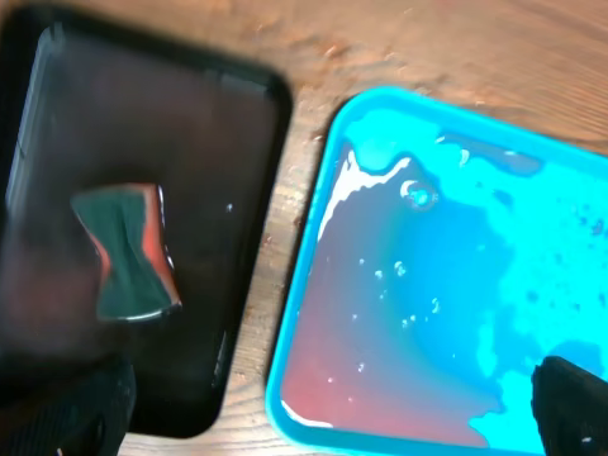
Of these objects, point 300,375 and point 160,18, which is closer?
point 160,18

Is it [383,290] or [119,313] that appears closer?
[119,313]

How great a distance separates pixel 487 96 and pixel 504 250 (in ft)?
0.451

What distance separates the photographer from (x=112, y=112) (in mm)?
308

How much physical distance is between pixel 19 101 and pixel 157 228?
0.123 m

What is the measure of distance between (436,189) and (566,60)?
0.176 m

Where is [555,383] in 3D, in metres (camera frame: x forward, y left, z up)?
(0.083, -0.054, -0.033)

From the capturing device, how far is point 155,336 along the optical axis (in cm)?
32.4

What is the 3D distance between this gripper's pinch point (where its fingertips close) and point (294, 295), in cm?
23.4

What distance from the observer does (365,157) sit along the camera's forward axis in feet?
1.103

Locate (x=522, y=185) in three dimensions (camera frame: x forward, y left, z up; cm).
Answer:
(35.7, -19.8, 3.8)

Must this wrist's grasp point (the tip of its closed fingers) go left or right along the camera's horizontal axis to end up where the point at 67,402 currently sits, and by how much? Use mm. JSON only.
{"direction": "left", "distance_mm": 48}

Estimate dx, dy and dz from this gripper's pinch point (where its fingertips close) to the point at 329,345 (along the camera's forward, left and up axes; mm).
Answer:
(250, -16, -64)

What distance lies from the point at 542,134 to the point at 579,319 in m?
0.182

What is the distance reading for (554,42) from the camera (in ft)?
1.163

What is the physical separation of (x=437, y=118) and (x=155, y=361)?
299mm

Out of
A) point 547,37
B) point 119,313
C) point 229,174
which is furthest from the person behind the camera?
point 547,37

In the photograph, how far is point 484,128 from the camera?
0.340 metres

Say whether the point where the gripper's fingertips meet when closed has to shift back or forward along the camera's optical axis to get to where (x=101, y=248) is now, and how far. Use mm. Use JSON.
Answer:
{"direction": "forward", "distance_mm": 199}

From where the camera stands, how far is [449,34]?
341 millimetres

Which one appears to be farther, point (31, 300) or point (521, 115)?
point (521, 115)

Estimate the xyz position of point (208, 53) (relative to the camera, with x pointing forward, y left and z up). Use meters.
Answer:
(0.309, 0.070, 0.129)

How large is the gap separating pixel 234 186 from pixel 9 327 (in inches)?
7.44

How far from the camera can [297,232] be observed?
33.6 cm

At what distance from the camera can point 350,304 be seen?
34.5 cm

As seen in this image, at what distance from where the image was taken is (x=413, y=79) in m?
0.339

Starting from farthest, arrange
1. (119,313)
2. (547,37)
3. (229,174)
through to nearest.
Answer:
(547,37), (229,174), (119,313)
